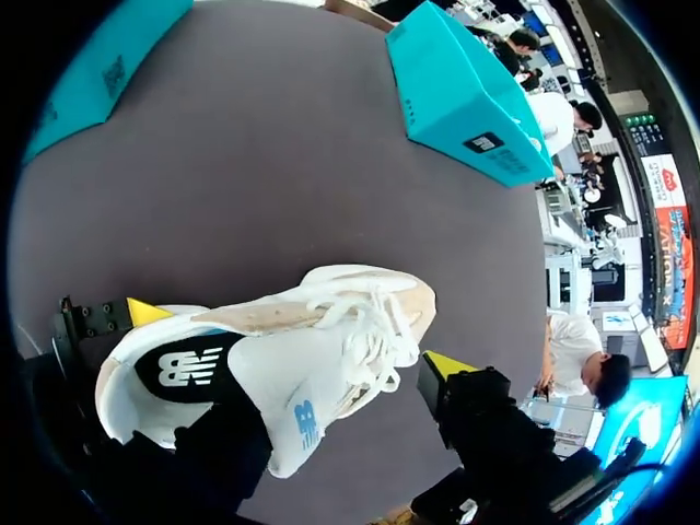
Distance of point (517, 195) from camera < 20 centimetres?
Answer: no
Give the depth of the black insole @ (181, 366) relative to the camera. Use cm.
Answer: Roughly 11.3 centimetres.
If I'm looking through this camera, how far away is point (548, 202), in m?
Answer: Approximately 1.679 metres.
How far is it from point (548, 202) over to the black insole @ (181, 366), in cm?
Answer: ~259.3 centimetres
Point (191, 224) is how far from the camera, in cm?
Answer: Depth: 15.5 centimetres.
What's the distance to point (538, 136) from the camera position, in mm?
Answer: Its depth is about 376 millimetres.
